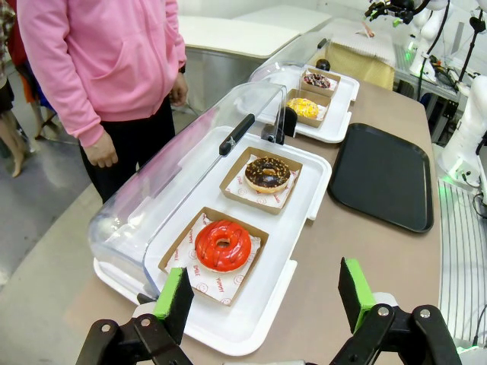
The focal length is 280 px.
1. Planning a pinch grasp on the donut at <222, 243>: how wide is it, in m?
0.093 m
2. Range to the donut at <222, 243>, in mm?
454 mm
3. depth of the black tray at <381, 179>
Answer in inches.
24.3 in
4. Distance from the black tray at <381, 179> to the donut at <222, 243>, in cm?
42.1 cm
